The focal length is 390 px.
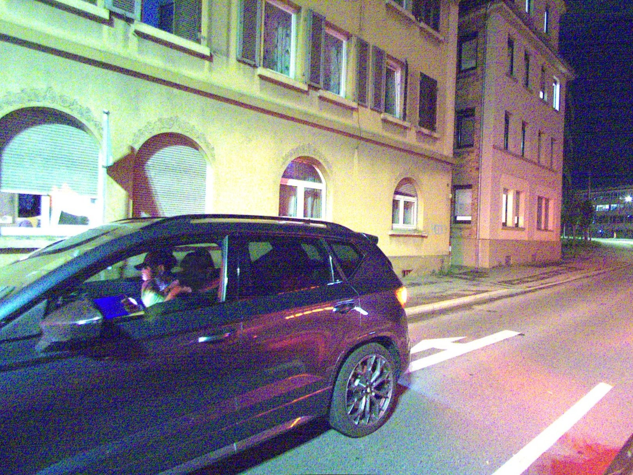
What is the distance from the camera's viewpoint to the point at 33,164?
19.5 feet

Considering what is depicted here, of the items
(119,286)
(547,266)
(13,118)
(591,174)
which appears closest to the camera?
(119,286)

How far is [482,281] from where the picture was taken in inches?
437

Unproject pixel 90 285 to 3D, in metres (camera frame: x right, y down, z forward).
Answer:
(-1.79, 0.36, 3.21)

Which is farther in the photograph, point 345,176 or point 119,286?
point 345,176

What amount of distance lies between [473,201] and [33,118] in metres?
14.6

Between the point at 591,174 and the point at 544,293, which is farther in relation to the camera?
the point at 591,174

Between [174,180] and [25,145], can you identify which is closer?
[25,145]

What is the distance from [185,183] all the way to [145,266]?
4553 mm

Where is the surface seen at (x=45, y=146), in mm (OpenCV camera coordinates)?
(-4003, -1301, 6007)

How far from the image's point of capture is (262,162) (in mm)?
8281

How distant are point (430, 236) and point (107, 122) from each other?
9.62m

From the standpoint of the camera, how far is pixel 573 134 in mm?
46427

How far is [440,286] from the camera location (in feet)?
32.5

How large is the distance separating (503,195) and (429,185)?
18.3ft

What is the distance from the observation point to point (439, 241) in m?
12.9

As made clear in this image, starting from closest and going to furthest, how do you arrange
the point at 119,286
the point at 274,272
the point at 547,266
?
1. the point at 119,286
2. the point at 274,272
3. the point at 547,266

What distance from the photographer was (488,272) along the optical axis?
13.5 meters

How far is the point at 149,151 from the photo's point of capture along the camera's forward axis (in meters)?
6.98

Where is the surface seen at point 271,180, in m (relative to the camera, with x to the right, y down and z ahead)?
(-0.94, -1.17, 8.42)

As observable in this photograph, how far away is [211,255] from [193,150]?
5413 millimetres

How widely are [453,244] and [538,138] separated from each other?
24.5ft

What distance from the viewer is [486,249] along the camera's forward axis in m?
15.3
